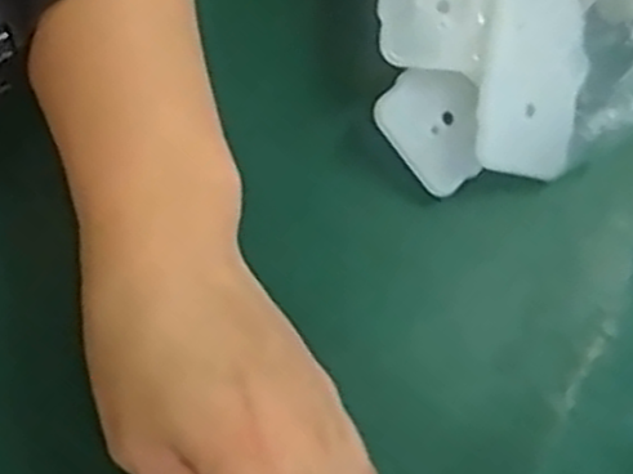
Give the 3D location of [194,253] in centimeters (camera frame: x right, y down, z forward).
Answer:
(-3.5, 0.4, 27.9)

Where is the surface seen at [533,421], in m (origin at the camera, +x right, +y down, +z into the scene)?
(0.073, 0.062, 0.342)

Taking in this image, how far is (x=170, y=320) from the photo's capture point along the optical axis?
0.266m

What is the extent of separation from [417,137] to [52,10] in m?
0.136

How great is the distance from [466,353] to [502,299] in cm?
2.4

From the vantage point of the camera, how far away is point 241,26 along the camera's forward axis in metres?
0.360

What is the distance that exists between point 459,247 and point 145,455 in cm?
13.8

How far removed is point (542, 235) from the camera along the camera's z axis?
0.359m

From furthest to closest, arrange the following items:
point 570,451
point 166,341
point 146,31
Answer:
point 570,451, point 146,31, point 166,341

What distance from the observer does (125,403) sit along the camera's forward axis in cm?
27.2

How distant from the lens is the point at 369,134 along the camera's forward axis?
1.171 ft

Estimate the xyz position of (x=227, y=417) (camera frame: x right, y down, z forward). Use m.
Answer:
(-0.024, 0.047, 0.259)

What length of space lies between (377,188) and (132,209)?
10.9 centimetres

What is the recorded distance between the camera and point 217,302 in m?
0.277

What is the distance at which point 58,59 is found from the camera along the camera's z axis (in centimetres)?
28.7

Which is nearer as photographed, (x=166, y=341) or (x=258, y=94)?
(x=166, y=341)

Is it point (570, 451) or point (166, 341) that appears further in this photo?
point (570, 451)

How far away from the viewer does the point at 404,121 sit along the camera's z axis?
13.62 inches

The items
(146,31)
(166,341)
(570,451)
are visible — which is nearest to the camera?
(166,341)

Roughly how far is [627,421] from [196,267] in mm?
163

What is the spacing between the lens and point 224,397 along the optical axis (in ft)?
0.857

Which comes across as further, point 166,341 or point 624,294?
point 624,294

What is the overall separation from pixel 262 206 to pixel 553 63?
11.7 cm
